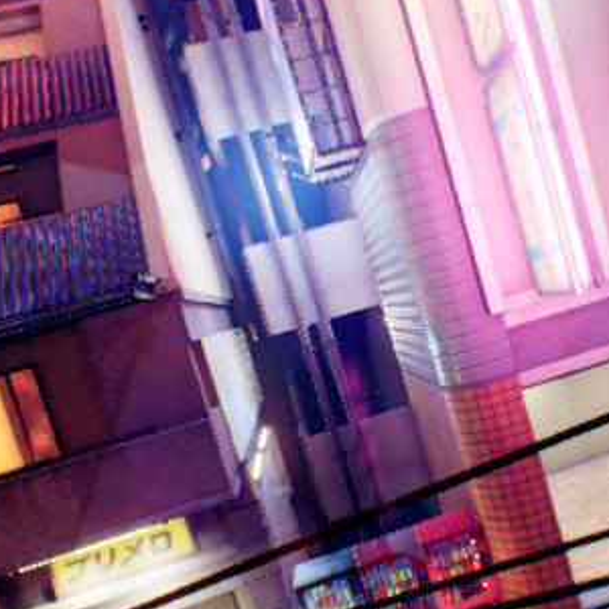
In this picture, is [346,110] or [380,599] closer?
[380,599]

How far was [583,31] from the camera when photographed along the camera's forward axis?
10434 millimetres

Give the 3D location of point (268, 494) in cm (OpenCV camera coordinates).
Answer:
(-64, 381, 1298)

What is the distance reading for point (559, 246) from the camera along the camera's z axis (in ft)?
28.7

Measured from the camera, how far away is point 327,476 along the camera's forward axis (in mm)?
15231

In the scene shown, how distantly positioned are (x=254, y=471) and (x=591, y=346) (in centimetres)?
627

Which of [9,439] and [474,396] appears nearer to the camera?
[474,396]

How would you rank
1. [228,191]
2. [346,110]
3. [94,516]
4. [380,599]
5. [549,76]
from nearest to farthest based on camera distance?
[380,599]
[94,516]
[549,76]
[346,110]
[228,191]

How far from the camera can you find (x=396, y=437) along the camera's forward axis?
601 inches

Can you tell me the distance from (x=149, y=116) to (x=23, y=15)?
332cm

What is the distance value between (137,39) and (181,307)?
8107 mm

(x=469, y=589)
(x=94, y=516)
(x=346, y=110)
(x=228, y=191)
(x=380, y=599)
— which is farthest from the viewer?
(x=228, y=191)

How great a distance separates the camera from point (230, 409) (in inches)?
444

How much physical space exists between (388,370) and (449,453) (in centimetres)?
573

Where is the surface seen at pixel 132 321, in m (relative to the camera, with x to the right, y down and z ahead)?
(-2.31, 0.27, 9.50)

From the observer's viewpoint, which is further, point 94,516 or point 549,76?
point 549,76

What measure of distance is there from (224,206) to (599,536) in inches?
928

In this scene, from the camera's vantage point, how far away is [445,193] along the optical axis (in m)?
10.3

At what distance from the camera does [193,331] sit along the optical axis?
32.3ft

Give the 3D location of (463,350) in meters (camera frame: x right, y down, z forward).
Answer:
(2.66, 0.77, 10.42)

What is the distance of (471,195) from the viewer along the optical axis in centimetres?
1004

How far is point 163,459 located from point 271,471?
5.72 metres

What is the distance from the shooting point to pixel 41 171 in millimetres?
12500
